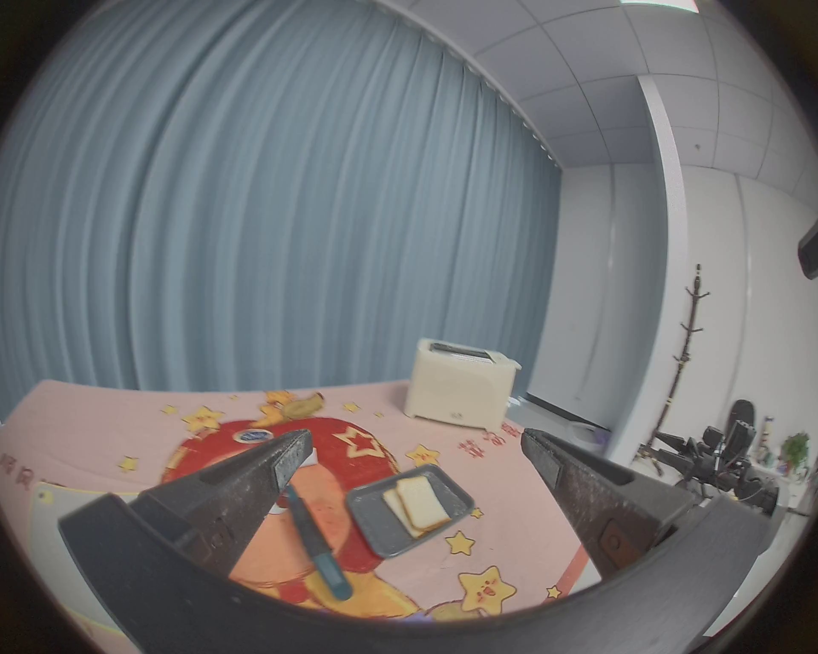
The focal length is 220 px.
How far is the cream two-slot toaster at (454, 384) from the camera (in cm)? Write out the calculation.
Actual span ≈ 22.1 cm
Opposite edges: (410, 376), (510, 395)
Span in the image = √((510 − 410)² + (395 − 376)²) = 102 px
Depth = focal length × actual span ÷ span in the image = 220 × 22.1 ÷ 102 = 47.7 cm
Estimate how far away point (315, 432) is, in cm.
36.9
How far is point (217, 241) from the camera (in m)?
0.666
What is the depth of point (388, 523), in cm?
21.5
